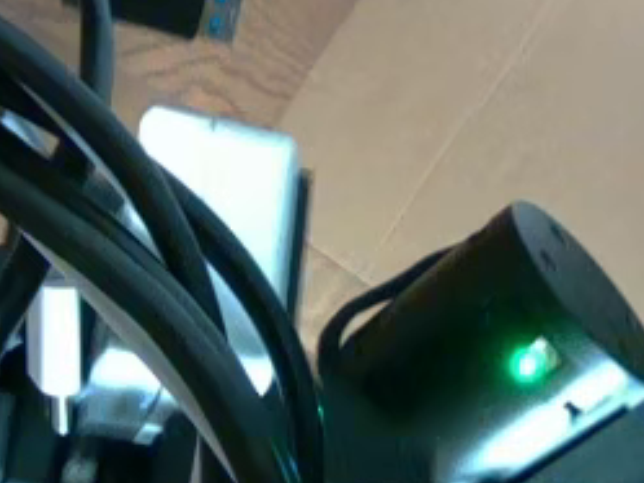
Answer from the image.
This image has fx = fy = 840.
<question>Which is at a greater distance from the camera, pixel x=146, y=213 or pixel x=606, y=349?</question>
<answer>pixel x=606, y=349</answer>
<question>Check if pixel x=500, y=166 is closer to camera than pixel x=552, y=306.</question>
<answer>no</answer>
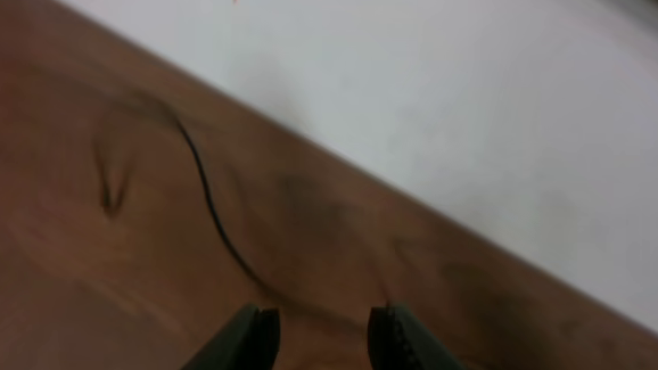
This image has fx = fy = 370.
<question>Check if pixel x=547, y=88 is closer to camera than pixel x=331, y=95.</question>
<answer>yes</answer>
